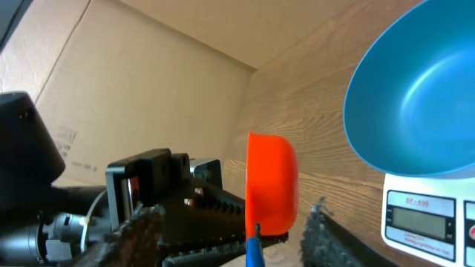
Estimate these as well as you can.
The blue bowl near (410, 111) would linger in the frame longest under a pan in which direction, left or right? right
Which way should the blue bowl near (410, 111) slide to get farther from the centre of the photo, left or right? right
